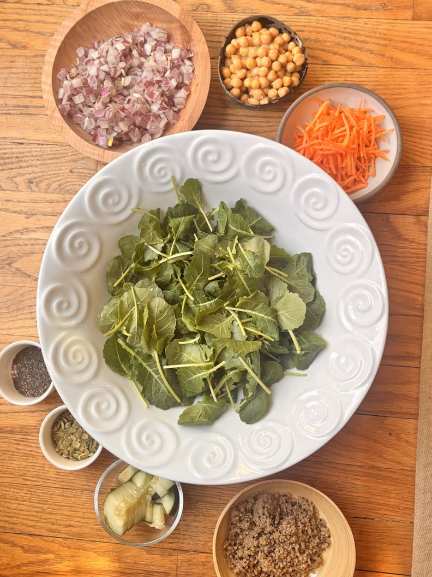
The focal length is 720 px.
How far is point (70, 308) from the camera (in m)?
0.765
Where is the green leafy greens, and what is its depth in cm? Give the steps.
Position in the image: (208, 310)
Edges: (139, 209), (267, 410)
Size in pixels = sqrt((267 - 139)**2 + (410 - 209)**2) = 238 px
Real size ~ 25.5 cm
Distance from the camera = focal length * real size / size in pixels = 720 * 25.5 / 238 = 77.1 cm
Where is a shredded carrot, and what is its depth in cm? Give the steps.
Position in the image: (343, 142)
Edges: (310, 121), (374, 164)
Size in pixels = sqrt((374 - 310)**2 + (164 - 121)**2) = 77 px
Real size ~ 9.0 cm
Distance from the camera = focal length * real size / size in pixels = 720 * 9.0 / 77 = 84.2 cm
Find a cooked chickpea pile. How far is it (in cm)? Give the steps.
Position in the image: (261, 64)
Edges: (224, 84), (297, 45)
Size in pixels = sqrt((297 - 224)**2 + (84 - 45)**2) = 83 px
Real size ~ 9.7 cm
Distance from the camera = focal length * real size / size in pixels = 720 * 9.7 / 83 = 84.1 cm
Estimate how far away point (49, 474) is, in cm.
90.2
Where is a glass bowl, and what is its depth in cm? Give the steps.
Position in the image: (142, 527)
Edges: (98, 483), (167, 535)
Size in pixels = sqrt((167 - 98)**2 + (535 - 483)**2) = 86 px
Real size ~ 10.3 cm
Distance from the camera = focal length * real size / size in pixels = 720 * 10.3 / 86 = 86.2 cm
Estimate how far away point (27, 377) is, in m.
0.877
